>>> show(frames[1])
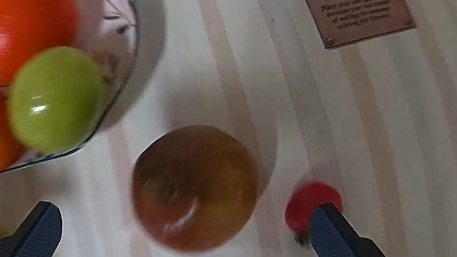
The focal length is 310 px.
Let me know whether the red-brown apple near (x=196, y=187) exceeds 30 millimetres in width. yes
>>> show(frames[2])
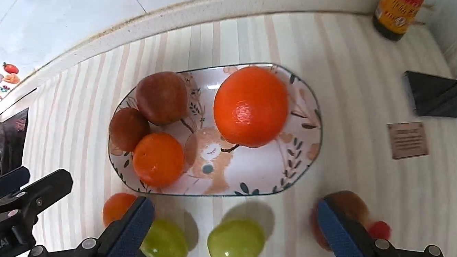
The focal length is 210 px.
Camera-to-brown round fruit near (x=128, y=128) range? 231 millimetres
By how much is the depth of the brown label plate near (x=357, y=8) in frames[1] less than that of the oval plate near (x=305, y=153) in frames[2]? 52 millimetres
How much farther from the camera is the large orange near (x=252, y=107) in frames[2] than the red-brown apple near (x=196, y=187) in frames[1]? 57 millimetres
